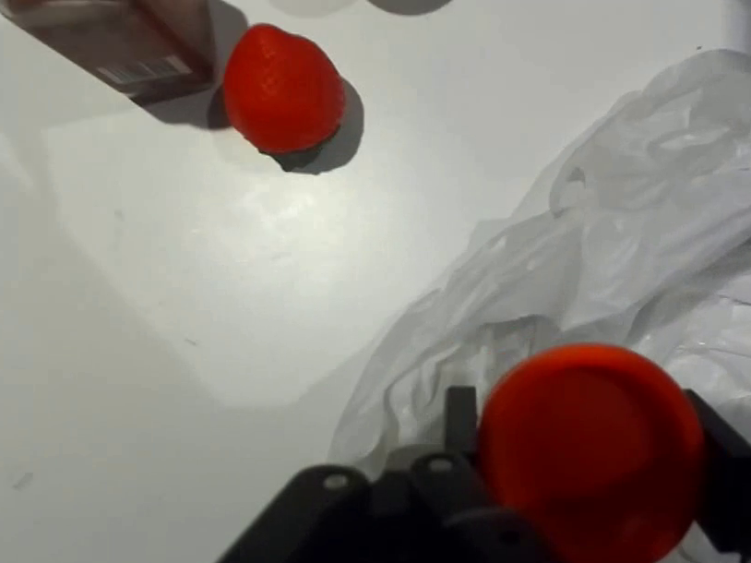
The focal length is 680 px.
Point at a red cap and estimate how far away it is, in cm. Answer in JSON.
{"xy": [591, 439], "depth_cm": 14.6}
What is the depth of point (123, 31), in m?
0.22
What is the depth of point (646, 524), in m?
0.14
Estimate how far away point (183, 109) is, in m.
0.28
